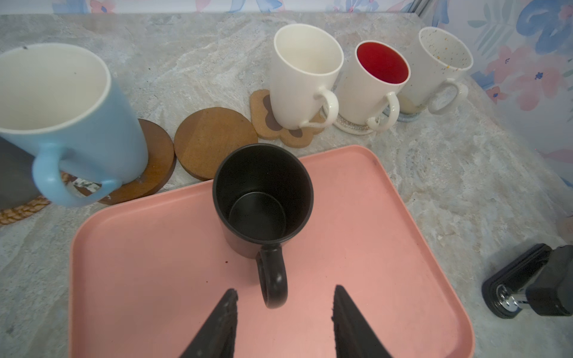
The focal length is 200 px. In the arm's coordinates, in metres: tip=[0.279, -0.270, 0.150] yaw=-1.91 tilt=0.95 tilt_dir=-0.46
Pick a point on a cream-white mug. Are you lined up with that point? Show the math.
Cream-white mug: at (307, 60)
Spot straight below the gripper: (265, 297)
Error right in the picture ≈ 0.047 m
Error up in the picture ≈ 0.266 m
Picture right, in the arm's axes = (cos(yaw), sin(yaw)) = (cos(-1.91), sin(-1.91)) = (-0.333, -0.943)
Picture up, in the arm's axes = (-sin(yaw), cos(yaw)) = (0.943, -0.333)
Move = error right × picture right + error up × picture up = 0.047 × (-0.333, -0.943) + 0.266 × (0.943, -0.333) = (0.235, -0.133) m
New position = tip + move = (0.279, -0.270) + (0.235, -0.133) = (0.514, -0.403) m
Length of the move = √(0.235² + (-0.133)²) = 0.270 m
Lined up (within 0.02 m)? 0.270 ≥ 0.02, so no
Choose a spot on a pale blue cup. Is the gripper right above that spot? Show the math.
Pale blue cup: at (88, 115)
Spot straight below the gripper: (265, 297)
Error right in the picture ≈ -0.134 m
Error up in the picture ≈ 0.109 m
Picture right, in the arm's axes = (cos(yaw), sin(yaw)) = (cos(-1.91), sin(-1.91)) = (-0.333, -0.943)
Picture up, in the arm's axes = (-sin(yaw), cos(yaw)) = (0.943, -0.333)
Move = error right × picture right + error up × picture up = -0.134 × (-0.333, -0.943) + 0.109 × (0.943, -0.333) = (0.147, 0.090) m
New position = tip + move = (0.279, -0.270) + (0.147, 0.090) = (0.426, -0.180) m
Length of the move = √(0.147² + 0.090²) = 0.172 m
Lined up (within 0.02 m)? 0.172 ≥ 0.02, so no
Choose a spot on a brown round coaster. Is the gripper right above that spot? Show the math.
Brown round coaster: at (215, 131)
Spot straight below the gripper: (265, 297)
Error right in the picture ≈ -0.069 m
Error up in the picture ≈ 0.190 m
Picture right, in the arm's axes = (cos(yaw), sin(yaw)) = (cos(-1.91), sin(-1.91)) = (-0.333, -0.943)
Picture up, in the arm's axes = (-sin(yaw), cos(yaw)) = (0.943, -0.333)
Move = error right × picture right + error up × picture up = -0.069 × (-0.333, -0.943) + 0.190 × (0.943, -0.333) = (0.202, 0.002) m
New position = tip + move = (0.279, -0.270) + (0.202, 0.002) = (0.481, -0.268) m
Length of the move = √(0.202² + 0.002²) = 0.202 m
Lined up (within 0.02 m)? 0.202 ≥ 0.02, so no
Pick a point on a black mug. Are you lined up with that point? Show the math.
Black mug: at (263, 197)
Spot straight below the gripper: (265, 297)
Error right in the picture ≈ -0.001 m
Error up in the picture ≈ 0.104 m
Picture right, in the arm's axes = (cos(yaw), sin(yaw)) = (cos(-1.91), sin(-1.91)) = (-0.333, -0.943)
Picture up, in the arm's axes = (-sin(yaw), cos(yaw)) = (0.943, -0.333)
Move = error right × picture right + error up × picture up = -0.001 × (-0.333, -0.943) + 0.104 × (0.943, -0.333) = (0.098, -0.034) m
New position = tip + move = (0.279, -0.270) + (0.098, -0.034) = (0.377, -0.304) m
Length of the move = √(0.098² + (-0.034)²) = 0.104 m
Lined up (within 0.02 m)? 0.104 ≥ 0.02, so no
